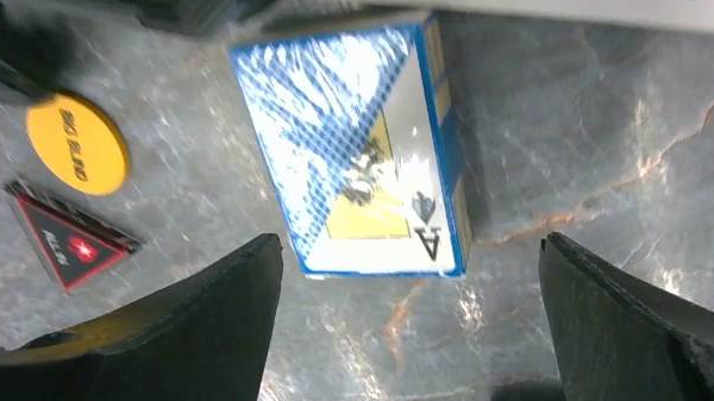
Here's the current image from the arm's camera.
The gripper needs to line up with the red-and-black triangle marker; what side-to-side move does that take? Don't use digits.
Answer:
one hundred sixty millimetres left
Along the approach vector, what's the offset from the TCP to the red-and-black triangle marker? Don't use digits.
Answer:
fifty-two millimetres
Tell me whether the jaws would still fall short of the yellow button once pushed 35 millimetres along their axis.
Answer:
yes
